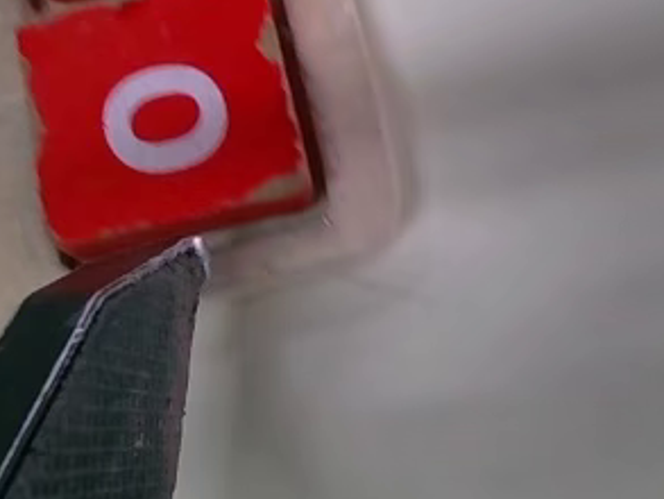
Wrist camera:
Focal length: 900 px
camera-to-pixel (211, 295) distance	0.113 m
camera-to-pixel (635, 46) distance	0.118 m
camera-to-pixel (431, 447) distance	0.107 m
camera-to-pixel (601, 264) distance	0.110 m
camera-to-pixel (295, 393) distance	0.110 m
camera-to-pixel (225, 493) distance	0.108 m
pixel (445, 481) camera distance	0.106 m
